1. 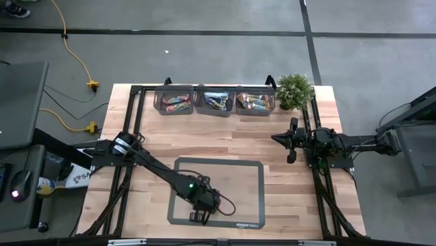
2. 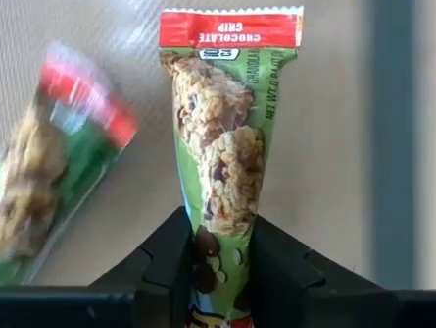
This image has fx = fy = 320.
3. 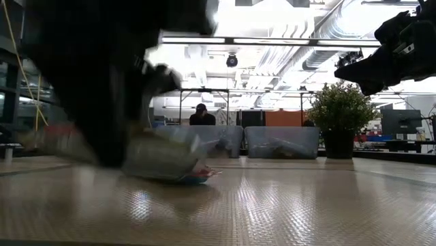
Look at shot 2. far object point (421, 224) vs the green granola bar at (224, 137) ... Point (421, 224)
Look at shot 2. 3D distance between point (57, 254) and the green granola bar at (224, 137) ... 3.8 inches
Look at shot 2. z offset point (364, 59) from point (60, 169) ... 1.3 inches
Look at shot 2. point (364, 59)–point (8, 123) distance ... 6.0 inches
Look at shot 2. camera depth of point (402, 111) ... 5.9 inches
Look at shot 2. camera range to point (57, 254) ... 5.1 inches
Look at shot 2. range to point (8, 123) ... 4.7 inches
